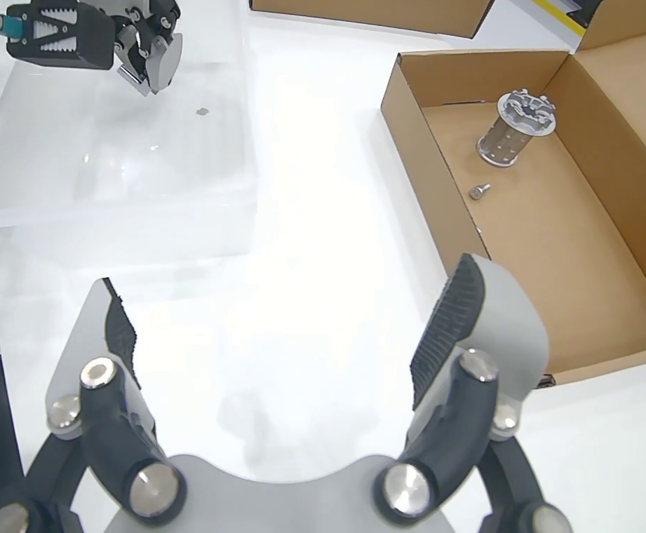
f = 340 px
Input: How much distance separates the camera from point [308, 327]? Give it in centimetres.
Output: 28.1 cm.
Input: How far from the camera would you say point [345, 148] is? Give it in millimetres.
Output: 359 mm.
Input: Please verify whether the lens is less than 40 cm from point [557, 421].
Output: Yes.
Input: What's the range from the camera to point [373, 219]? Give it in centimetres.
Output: 32.9 cm.
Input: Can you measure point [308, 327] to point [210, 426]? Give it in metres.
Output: 0.101 m.
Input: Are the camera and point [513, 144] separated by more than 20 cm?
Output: Yes.
